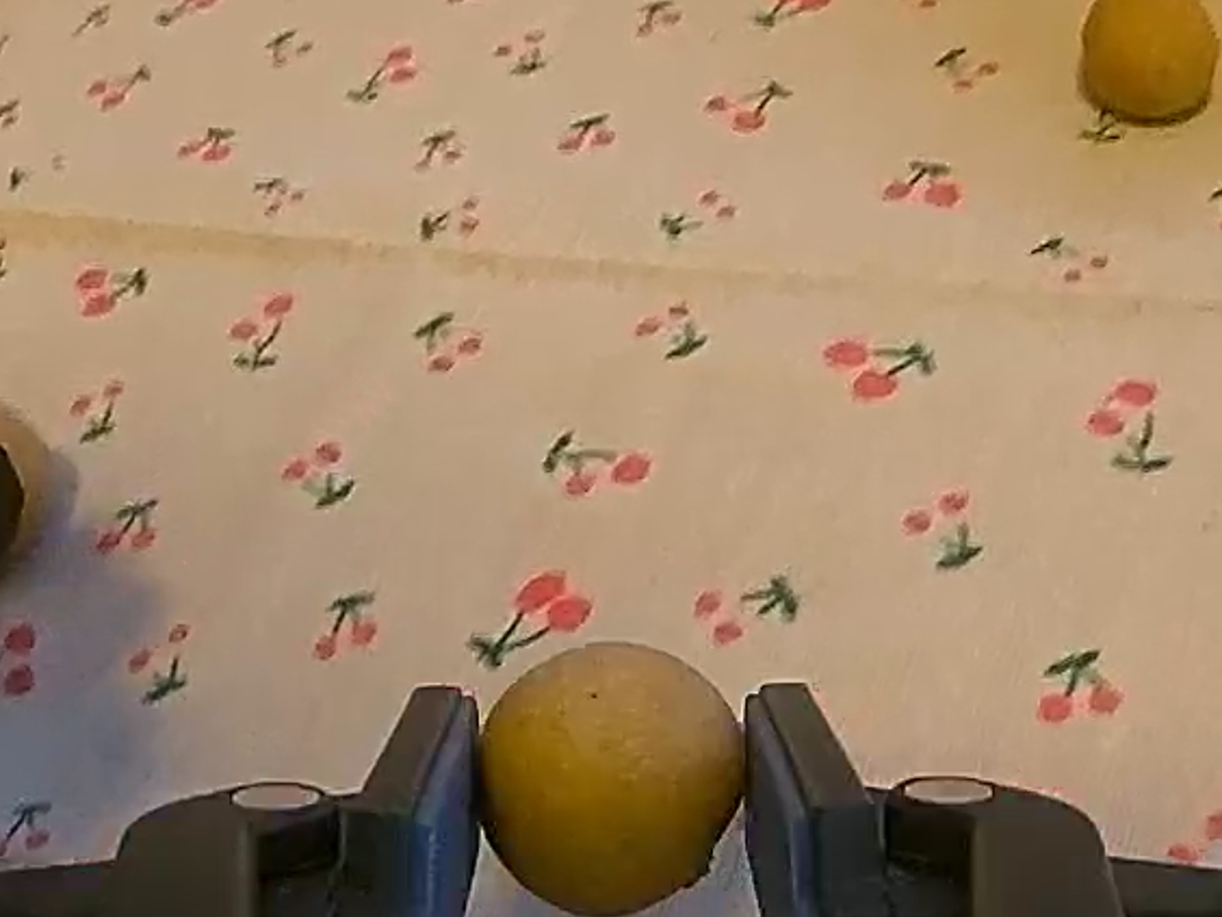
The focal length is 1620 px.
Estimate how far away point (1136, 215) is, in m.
0.264
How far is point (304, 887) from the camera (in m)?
0.099
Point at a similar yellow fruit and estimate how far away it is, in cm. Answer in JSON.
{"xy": [612, 772], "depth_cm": 13.1}
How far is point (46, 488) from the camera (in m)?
0.266
